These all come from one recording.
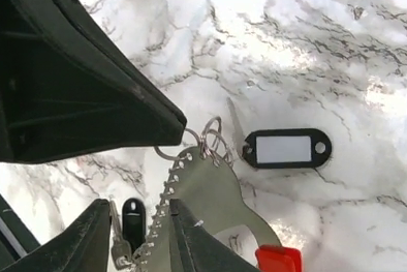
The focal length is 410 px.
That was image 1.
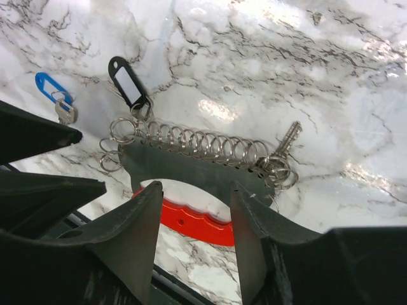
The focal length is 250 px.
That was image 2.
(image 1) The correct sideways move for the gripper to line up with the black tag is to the right.
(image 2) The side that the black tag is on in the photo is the left.
